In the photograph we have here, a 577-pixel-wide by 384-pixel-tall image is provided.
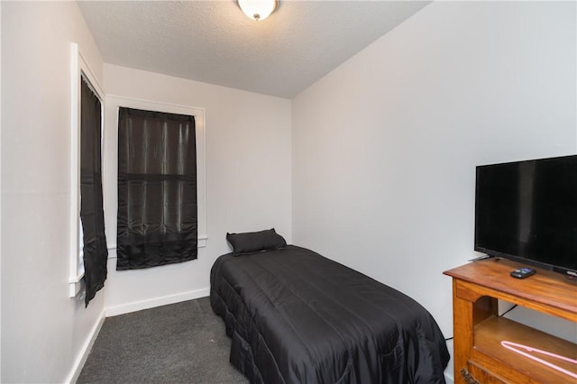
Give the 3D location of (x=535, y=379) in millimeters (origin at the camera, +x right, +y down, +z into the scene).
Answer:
(893, 678, 859)

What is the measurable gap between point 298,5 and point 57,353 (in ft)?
8.91

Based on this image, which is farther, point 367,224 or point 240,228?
point 240,228

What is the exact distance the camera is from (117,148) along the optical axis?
253 centimetres

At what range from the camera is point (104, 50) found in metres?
2.26

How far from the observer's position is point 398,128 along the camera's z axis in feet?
6.36

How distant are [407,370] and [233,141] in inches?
112

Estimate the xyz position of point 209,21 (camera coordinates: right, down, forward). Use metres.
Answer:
(-0.62, -1.33, 1.85)

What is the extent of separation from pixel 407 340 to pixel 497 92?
1.55 m

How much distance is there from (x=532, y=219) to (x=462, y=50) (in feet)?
3.68

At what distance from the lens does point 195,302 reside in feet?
9.19

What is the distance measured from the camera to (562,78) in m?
1.14

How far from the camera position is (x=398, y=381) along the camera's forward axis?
1.37m

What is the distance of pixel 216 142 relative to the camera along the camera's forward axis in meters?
3.03

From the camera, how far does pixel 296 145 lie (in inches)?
135

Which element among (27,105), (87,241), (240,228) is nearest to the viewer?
(27,105)

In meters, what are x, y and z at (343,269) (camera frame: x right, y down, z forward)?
(0.52, 0.74, 2.25)

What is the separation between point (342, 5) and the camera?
171 centimetres

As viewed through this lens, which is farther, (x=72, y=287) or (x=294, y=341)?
(x=72, y=287)

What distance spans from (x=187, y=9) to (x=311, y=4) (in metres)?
0.90

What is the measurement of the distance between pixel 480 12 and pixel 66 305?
3136mm

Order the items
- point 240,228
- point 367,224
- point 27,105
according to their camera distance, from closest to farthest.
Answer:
1. point 27,105
2. point 367,224
3. point 240,228

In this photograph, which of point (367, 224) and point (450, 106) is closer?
point (450, 106)
